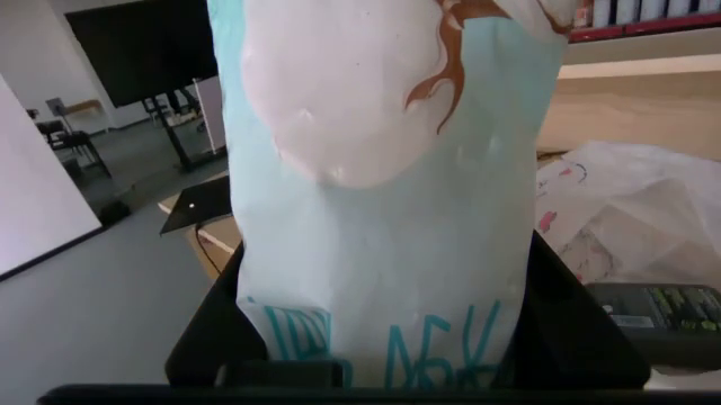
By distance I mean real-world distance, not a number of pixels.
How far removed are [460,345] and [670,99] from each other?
60.8 centimetres

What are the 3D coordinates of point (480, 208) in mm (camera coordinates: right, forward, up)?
(21, 65, -1)

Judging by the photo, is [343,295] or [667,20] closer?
[343,295]

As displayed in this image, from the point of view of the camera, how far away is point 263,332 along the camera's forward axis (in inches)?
2.98

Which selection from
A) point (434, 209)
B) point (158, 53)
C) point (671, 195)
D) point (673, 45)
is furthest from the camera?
point (158, 53)

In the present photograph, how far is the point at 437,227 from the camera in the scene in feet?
0.211

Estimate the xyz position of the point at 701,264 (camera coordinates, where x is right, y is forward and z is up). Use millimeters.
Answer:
(303, 325, -55)

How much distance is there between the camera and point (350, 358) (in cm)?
7.1

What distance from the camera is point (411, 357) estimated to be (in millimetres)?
71

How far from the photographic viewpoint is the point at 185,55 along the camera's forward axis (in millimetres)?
2733

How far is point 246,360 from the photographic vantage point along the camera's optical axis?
72 millimetres

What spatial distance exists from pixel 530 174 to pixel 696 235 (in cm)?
38.1

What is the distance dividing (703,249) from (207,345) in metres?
0.423

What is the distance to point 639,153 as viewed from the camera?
334 mm

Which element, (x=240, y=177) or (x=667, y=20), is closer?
(x=240, y=177)

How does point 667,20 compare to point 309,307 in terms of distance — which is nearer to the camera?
point 309,307

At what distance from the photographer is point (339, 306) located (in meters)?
0.067

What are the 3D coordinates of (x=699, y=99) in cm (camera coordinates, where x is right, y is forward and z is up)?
(44.2, 47.6, 13.6)

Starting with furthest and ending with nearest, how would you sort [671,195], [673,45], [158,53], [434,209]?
1. [158,53]
2. [673,45]
3. [671,195]
4. [434,209]

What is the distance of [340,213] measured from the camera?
0.205ft

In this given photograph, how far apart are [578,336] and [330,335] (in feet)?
0.150
